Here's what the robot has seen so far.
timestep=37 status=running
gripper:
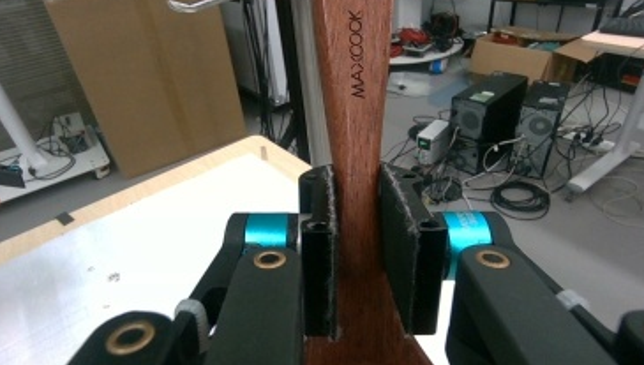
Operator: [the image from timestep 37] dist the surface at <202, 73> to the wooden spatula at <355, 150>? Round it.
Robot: Roughly 215 cm.
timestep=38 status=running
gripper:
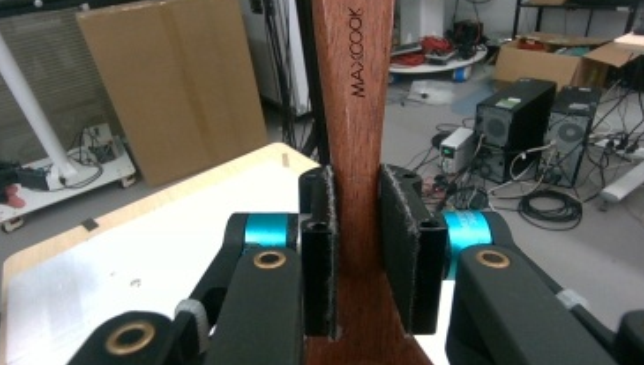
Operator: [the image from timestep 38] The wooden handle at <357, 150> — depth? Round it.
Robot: Roughly 10 cm.
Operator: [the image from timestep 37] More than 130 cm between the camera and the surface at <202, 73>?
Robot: Yes.
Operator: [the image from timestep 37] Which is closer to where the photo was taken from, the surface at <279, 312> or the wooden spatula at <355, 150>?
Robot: The surface at <279, 312>.
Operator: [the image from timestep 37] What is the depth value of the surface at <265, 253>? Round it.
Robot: Roughly 7 cm.
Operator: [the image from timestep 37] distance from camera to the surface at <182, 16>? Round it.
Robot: Roughly 188 cm.
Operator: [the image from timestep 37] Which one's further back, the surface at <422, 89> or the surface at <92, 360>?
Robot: The surface at <422, 89>.
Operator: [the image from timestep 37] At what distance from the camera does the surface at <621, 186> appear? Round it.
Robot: Roughly 163 cm.
